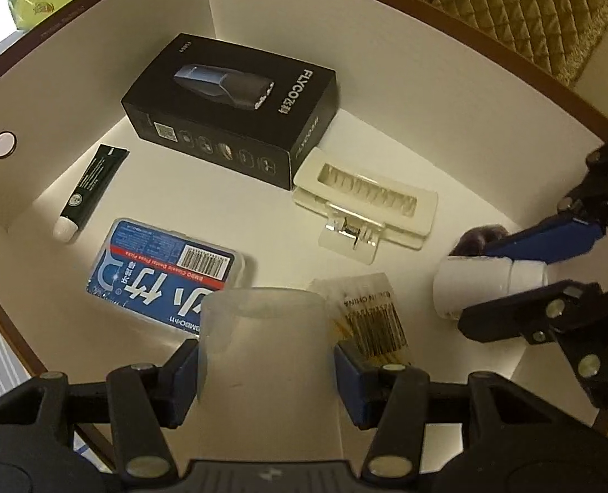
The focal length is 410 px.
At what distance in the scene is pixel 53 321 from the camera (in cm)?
17.8

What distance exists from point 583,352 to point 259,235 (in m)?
0.198

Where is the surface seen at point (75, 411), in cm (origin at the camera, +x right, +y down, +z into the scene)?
(-5.4, 4.0, 8.3)

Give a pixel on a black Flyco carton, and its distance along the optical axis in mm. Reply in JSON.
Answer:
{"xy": [229, 115], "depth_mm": 243}

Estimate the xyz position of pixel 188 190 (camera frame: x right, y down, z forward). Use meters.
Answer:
(-0.077, -0.038, 0.271)

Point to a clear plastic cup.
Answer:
(269, 337)

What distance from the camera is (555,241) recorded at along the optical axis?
0.143 meters

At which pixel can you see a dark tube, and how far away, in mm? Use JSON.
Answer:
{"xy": [89, 193], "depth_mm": 256}

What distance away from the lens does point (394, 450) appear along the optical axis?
6.7 centimetres

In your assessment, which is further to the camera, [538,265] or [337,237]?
[337,237]

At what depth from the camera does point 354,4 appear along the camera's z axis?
0.216 metres

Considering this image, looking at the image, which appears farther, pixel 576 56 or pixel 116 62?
pixel 576 56

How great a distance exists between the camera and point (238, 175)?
0.277m

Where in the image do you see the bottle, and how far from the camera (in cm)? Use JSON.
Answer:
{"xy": [484, 282], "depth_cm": 15.2}

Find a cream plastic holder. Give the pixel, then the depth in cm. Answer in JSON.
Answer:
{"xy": [361, 204], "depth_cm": 23.9}

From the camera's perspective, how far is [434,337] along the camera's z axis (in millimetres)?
235

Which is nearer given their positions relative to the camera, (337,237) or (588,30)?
(337,237)

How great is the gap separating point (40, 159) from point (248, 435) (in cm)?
24.3

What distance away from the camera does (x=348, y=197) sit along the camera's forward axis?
0.789 feet

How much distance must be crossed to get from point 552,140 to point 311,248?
0.159 metres

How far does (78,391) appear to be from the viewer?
0.086m

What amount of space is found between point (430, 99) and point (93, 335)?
9.85 inches

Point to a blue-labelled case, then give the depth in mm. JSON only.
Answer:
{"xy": [167, 271], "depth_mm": 214}
